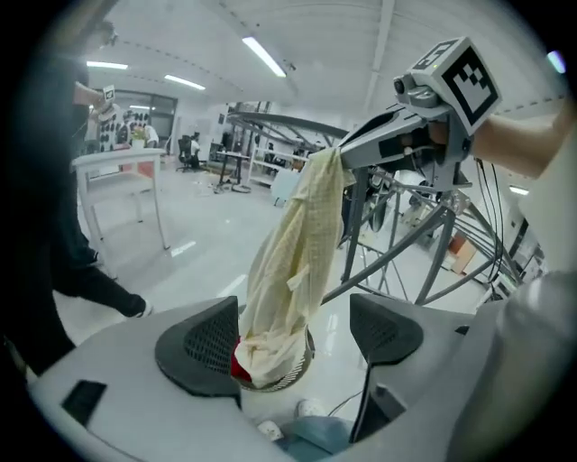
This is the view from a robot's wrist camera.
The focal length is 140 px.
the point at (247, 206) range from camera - 2.2 m
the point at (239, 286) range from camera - 0.9 m
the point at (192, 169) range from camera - 3.7 m
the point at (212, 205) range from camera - 1.9 m
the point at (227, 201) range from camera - 2.1 m
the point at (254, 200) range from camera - 2.5 m
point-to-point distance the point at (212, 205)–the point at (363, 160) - 2.2 m
